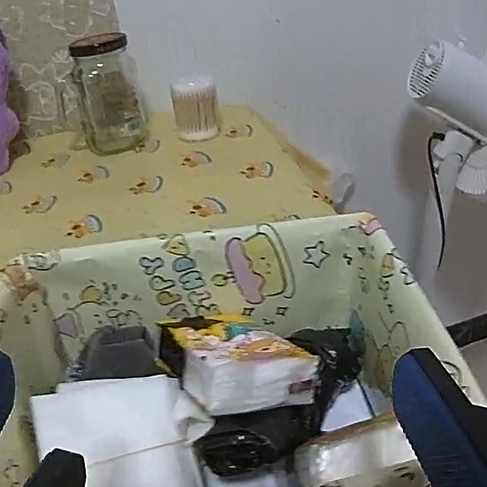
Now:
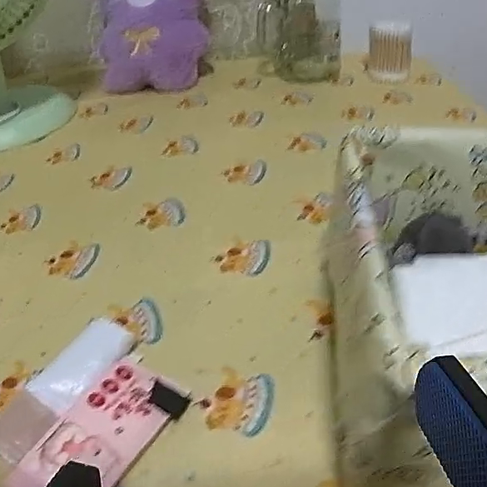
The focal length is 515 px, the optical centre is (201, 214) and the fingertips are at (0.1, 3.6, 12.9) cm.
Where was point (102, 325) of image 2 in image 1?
out of view
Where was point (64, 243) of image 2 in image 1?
out of view
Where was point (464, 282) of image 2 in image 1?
[101, 410]
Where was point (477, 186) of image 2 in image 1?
[159, 292]
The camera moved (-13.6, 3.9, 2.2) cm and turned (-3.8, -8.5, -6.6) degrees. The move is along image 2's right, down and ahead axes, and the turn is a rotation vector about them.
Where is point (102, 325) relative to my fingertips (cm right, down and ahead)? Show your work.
Same point in image 1: out of view, so can't triangulate
Depth by eye ≈ 27.2 cm
Right of the camera ≈ -5.4 cm
Down from the camera ≈ 6.1 cm
Offset = (right, down, depth) - fingertips = (-5.4, 6.1, 27.2) - (0.1, 3.6, 12.9) = (-5.5, 2.5, 14.3) cm
Is that point where the fingertips would close? no
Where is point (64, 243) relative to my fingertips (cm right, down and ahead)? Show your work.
Same point in image 1: out of view, so can't triangulate
Depth by eye ≈ 37.3 cm
Right of the camera ≈ -10.2 cm
Down from the camera ≈ 2.2 cm
Offset = (right, down, depth) - fingertips = (-10.2, 2.2, 37.3) - (0.1, 3.6, 12.9) = (-10.3, -1.4, 24.4) cm
Is that point where the fingertips would close? no
